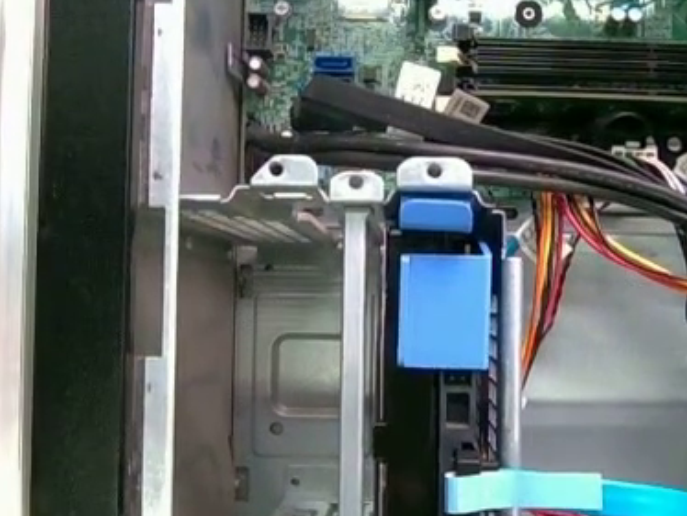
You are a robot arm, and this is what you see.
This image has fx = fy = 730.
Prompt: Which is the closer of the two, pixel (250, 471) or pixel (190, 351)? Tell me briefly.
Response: Closer: pixel (190, 351)

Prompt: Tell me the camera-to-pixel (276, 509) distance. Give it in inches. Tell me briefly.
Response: About 12.4in.

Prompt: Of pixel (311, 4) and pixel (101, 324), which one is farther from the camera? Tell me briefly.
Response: Pixel (311, 4), by depth.

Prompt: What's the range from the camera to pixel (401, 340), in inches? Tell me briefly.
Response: The camera is 6.5in from pixel (401, 340).

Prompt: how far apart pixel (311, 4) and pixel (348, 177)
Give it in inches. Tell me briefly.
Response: They're about 6.9in apart.

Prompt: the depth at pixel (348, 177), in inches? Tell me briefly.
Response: Roughly 6.6in from the viewpoint.

